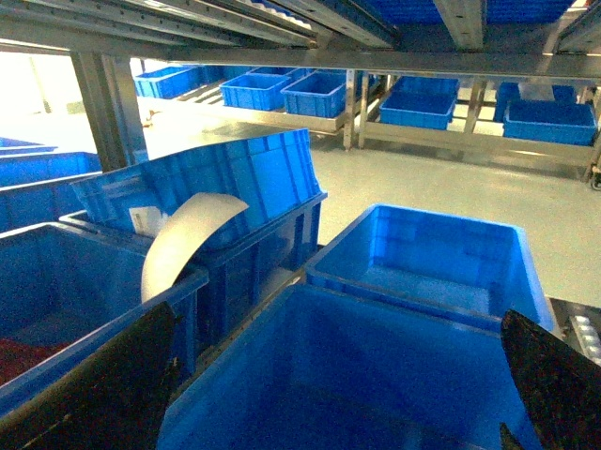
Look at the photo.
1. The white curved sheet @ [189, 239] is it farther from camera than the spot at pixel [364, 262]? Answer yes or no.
No
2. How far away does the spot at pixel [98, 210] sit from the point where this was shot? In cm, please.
Approximately 66.6 cm
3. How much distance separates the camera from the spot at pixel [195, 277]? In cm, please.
Approximately 50.2 cm
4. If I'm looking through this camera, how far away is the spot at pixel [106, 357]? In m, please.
Approximately 0.075 m
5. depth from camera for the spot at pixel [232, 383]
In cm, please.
Approximately 36.5 cm
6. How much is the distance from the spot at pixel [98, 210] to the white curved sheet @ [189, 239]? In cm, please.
Approximately 28.1 cm
